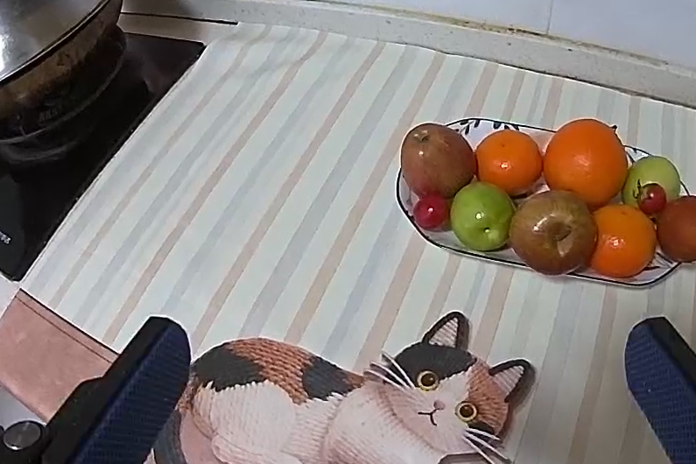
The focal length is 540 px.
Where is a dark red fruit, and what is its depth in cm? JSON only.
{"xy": [688, 228], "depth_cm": 38.4}
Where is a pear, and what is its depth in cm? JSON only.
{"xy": [439, 159], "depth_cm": 44.5}
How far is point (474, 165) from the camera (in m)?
0.47
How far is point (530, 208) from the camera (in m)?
0.39
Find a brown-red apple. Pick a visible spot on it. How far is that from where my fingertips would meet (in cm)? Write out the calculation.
Where the fingertips would meet: pixel (403, 304), depth ≈ 13.1 cm
Brown-red apple: pixel (552, 232), depth ≈ 38.2 cm
Ahead = object depth - fingertip depth = 38.2 - 13.1 = 25.1 cm
Right of the fingertips ≈ 10.9 cm
Down from the fingertips ≈ 1.5 cm
Straight-line distance = √(ahead² + right² + down²) = √(25.1² + 10.9² + 1.5²) = 27.4 cm
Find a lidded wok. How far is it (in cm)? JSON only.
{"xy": [17, 31], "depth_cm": 45.4}
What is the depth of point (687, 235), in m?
0.39
